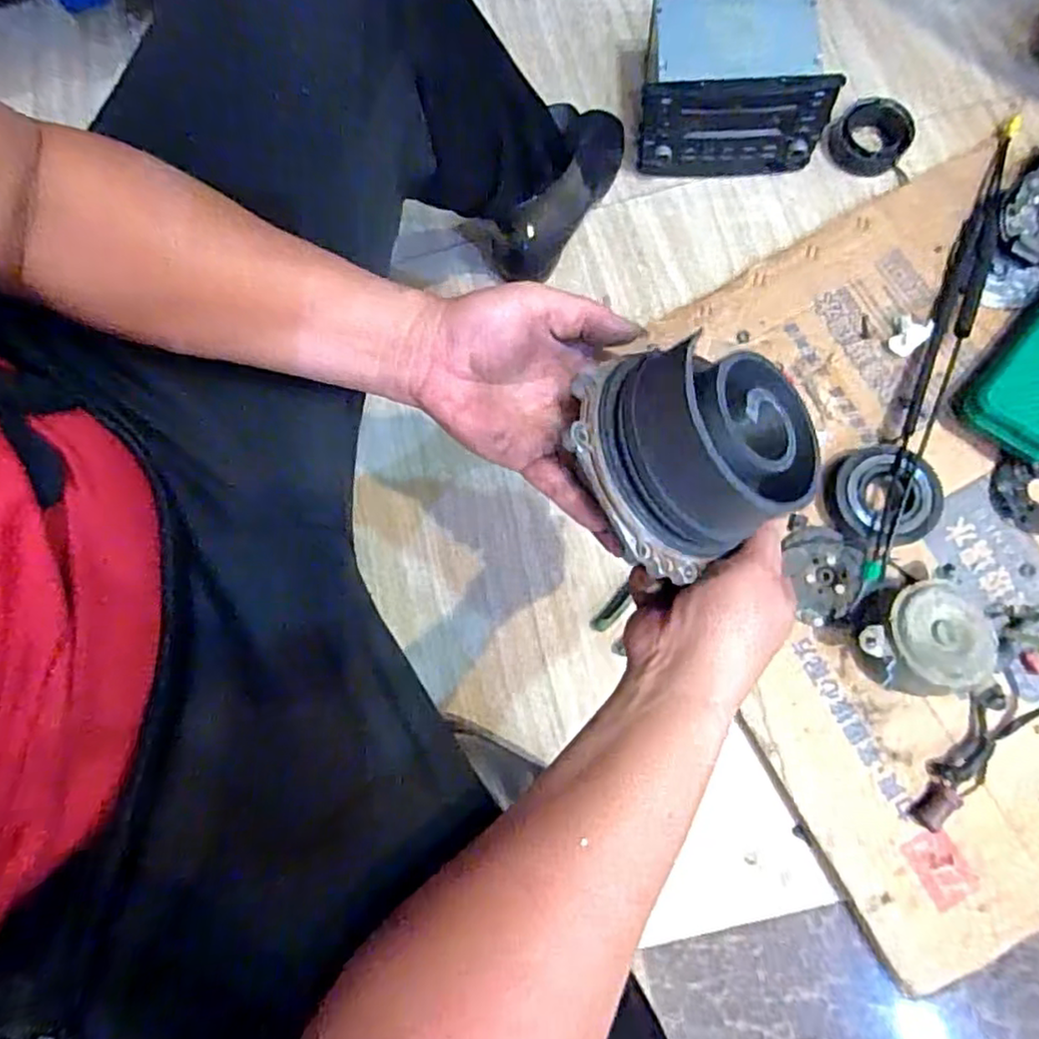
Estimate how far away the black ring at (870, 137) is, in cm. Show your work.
Edges: (826, 137), (915, 137)
Real size ≈ 10.9 cm
Size in pixels = 915 - 826 = 89 px
Focal length ≈ 660 px
Depth = focal length * real size / size in pixels = 660 * 10.9 / 89 = 80.8 cm
